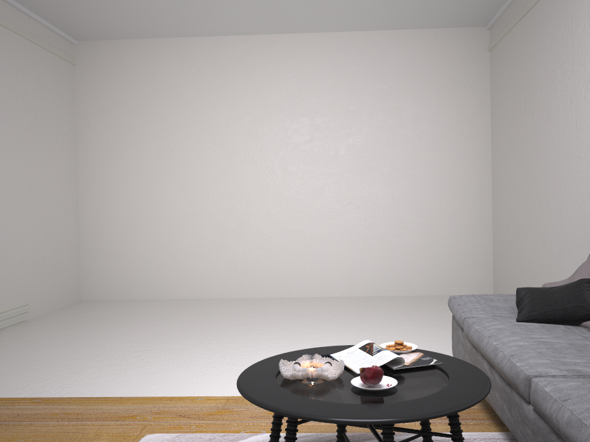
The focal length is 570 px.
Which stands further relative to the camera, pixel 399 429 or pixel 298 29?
pixel 298 29

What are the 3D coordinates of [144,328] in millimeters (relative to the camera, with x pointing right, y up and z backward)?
(-1403, -1002, -5363)

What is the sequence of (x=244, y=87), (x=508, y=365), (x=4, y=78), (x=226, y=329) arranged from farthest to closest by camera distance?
1. (x=244, y=87)
2. (x=4, y=78)
3. (x=226, y=329)
4. (x=508, y=365)

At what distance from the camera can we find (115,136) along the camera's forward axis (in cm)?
709

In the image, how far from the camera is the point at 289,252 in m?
6.97

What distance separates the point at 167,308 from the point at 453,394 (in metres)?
4.94

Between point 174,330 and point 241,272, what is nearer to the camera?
point 174,330

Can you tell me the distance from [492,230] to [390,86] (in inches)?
83.7

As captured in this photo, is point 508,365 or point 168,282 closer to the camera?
point 508,365

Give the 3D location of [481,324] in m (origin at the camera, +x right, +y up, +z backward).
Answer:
(1.00, -0.56, -3.01)

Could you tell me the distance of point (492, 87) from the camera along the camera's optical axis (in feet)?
21.9

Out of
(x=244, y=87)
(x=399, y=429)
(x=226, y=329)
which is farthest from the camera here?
(x=244, y=87)

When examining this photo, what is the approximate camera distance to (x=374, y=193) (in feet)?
22.6

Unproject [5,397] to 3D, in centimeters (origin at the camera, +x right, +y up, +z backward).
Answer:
(-172, -105, -344)

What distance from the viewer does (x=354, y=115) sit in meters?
6.87

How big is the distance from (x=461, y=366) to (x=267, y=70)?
538cm

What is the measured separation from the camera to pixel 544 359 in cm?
230

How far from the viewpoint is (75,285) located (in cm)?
702

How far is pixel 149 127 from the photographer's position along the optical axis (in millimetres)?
7057

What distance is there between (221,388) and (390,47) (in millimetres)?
4828

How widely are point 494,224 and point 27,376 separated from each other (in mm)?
5122

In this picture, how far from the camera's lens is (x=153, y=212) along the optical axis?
7.08 meters

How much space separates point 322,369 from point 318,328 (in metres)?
3.03
